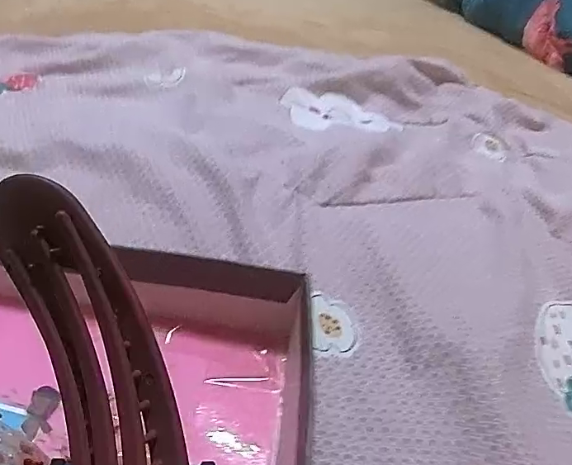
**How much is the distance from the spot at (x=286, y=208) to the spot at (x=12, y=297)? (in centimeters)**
15.6 centimeters

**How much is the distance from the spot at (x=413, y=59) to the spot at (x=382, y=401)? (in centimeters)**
36.9 centimeters

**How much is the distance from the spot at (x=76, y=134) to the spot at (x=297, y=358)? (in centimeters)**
23.1 centimeters

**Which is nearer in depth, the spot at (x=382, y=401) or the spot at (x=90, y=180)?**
the spot at (x=382, y=401)

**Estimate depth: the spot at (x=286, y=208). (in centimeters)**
29.1 centimeters

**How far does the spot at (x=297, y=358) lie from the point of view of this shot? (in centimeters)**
19.1 centimeters

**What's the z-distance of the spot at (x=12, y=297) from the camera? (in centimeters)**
21.6 centimeters

